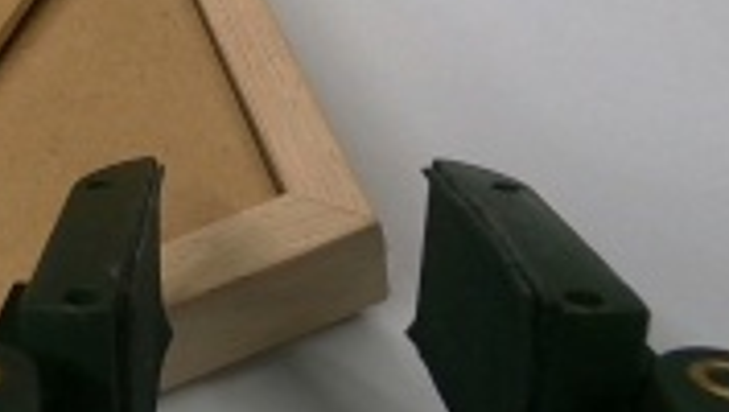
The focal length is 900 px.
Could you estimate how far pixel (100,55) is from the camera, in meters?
0.140
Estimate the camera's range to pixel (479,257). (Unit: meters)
0.081
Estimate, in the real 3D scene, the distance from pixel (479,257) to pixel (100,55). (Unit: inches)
3.3
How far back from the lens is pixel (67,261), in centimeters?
7.2
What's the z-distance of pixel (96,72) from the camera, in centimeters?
13.9
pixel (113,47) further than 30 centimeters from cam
No
